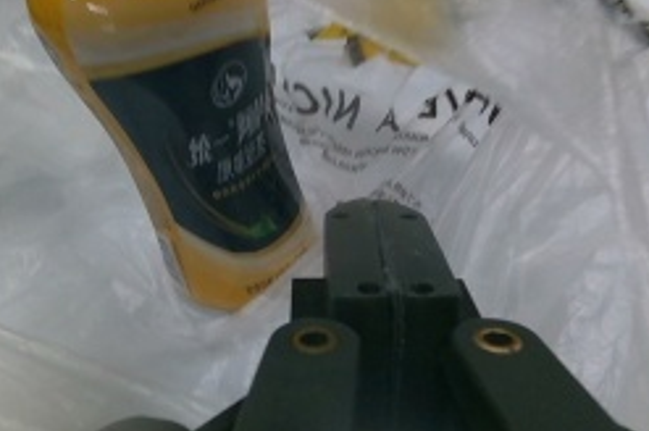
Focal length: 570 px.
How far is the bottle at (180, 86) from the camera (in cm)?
15.9
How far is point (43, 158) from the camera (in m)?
0.279
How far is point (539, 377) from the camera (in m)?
0.064
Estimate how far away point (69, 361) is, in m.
0.209
